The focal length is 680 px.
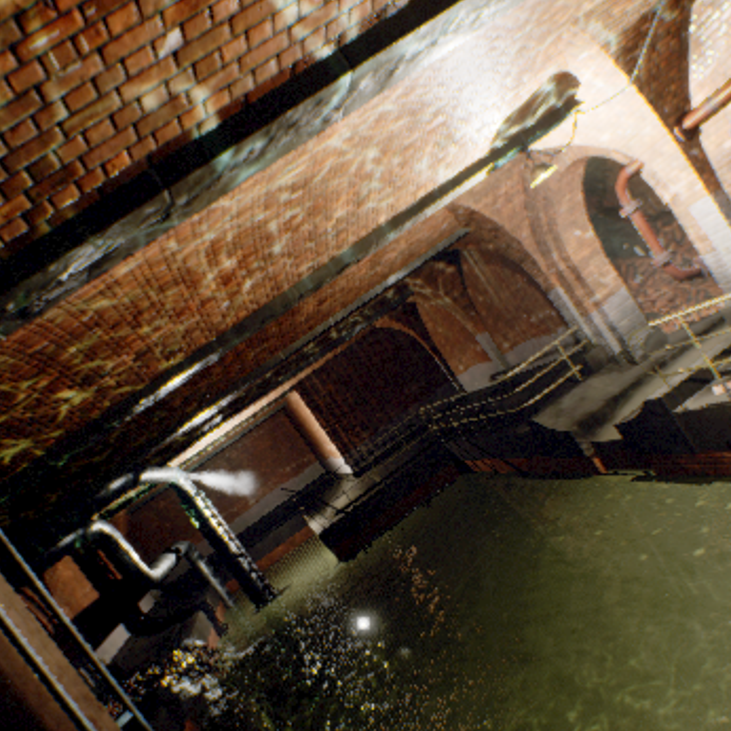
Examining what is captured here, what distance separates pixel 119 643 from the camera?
19.7 metres

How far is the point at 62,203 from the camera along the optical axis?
11.9ft

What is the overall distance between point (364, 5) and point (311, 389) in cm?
2013

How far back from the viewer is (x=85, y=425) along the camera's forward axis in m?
8.31

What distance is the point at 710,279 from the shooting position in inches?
658

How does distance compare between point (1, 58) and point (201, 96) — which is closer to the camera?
point (1, 58)

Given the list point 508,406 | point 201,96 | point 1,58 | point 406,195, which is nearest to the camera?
point 1,58

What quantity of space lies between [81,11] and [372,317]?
16.6 m

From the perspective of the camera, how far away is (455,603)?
828 inches

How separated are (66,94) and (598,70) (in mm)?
7889

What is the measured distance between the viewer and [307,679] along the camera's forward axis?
2423 cm

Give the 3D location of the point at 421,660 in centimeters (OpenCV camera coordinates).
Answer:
(172, 906, 1956)

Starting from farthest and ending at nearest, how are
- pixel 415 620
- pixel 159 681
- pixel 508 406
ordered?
pixel 415 620 > pixel 508 406 > pixel 159 681

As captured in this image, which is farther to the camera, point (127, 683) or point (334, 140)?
point (127, 683)

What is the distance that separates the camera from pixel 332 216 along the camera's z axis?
8.21m

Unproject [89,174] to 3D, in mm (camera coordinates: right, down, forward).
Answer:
(-1407, -940, 3610)

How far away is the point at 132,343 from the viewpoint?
7488 mm

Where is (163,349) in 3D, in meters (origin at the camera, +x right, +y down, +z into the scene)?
(-2.40, -0.14, 8.10)

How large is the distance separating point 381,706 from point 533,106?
16.2 metres

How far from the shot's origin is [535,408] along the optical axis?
16.4 metres

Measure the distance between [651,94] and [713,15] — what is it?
103cm

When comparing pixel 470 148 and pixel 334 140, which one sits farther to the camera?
pixel 470 148

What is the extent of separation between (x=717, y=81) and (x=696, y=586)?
8787 millimetres
